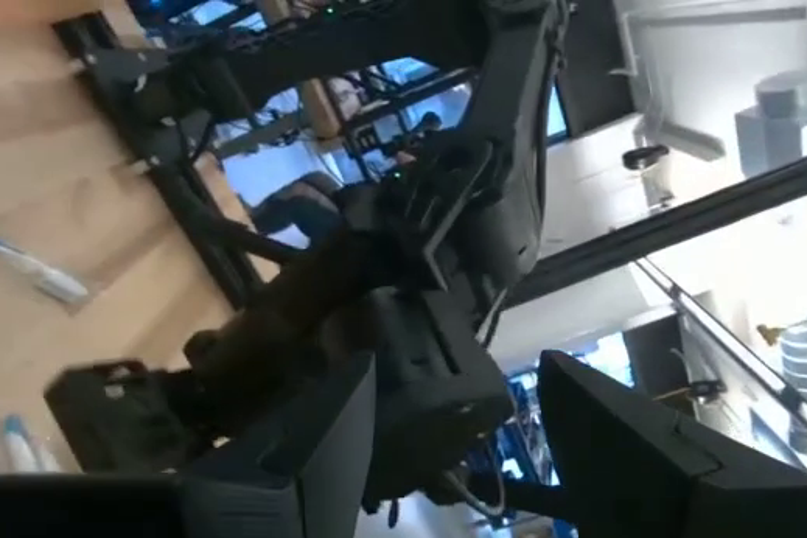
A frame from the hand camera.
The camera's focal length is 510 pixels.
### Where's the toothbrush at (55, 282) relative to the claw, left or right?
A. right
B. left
B

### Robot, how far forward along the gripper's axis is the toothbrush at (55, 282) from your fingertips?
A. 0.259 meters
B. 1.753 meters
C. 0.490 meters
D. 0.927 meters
A

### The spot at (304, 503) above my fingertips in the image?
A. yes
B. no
B

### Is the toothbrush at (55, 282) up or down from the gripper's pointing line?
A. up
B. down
B

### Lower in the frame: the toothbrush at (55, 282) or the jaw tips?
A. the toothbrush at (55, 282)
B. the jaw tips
B

